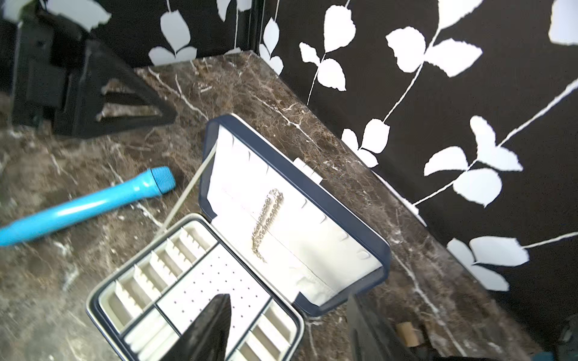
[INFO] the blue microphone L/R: Left.
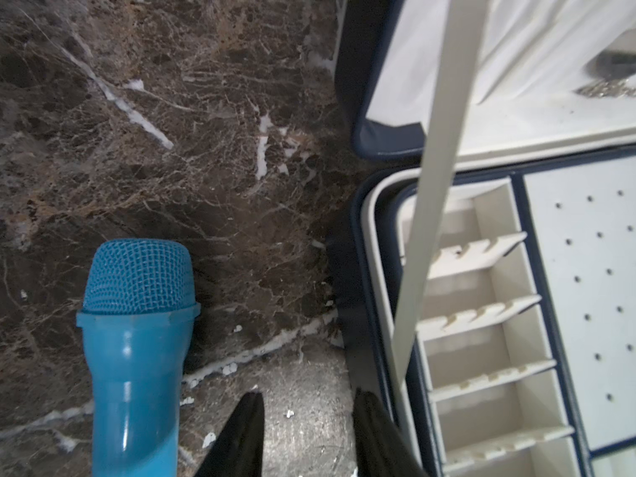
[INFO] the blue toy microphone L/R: Left.
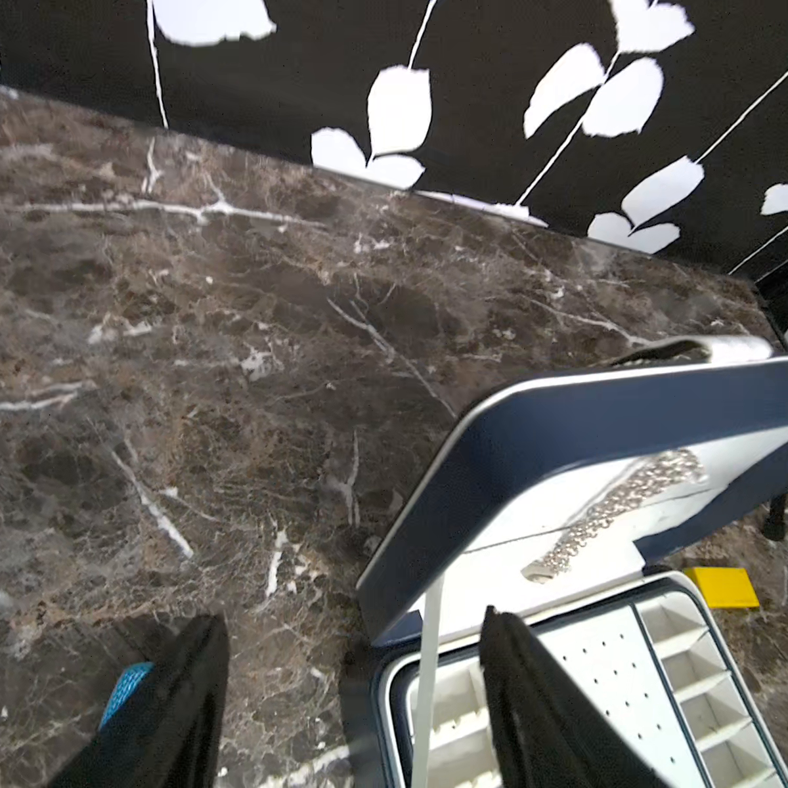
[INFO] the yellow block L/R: Right.
